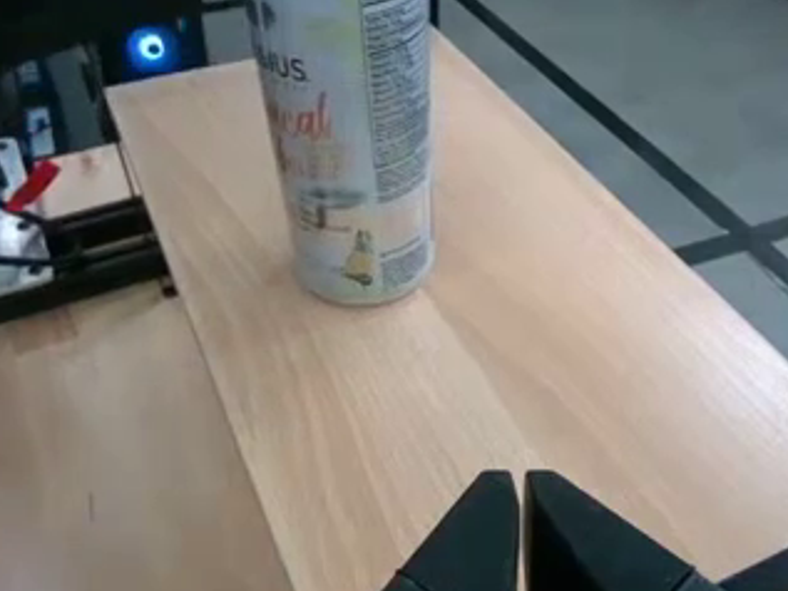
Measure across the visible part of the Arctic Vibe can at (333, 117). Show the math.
Actual size ~ 5.3 cm
Edges: (270, 119), (429, 116)
Apparent size = sqrt((429 - 270)**2 + (119 - 116)**2) = 159 px
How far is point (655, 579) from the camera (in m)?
0.073
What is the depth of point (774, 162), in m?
2.212
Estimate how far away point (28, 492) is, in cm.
42.9
